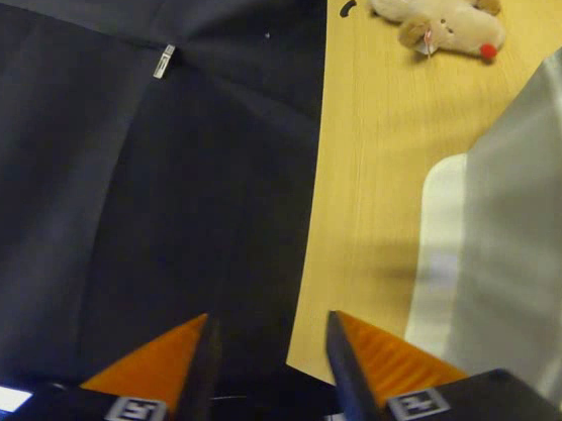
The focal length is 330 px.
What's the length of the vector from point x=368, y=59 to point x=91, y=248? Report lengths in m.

0.676

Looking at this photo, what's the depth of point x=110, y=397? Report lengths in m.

0.069

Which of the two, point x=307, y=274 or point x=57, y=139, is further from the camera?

point x=57, y=139

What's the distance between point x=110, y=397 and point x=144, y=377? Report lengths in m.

0.021

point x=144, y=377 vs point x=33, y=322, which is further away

point x=33, y=322

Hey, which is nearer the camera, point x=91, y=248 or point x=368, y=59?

point x=368, y=59

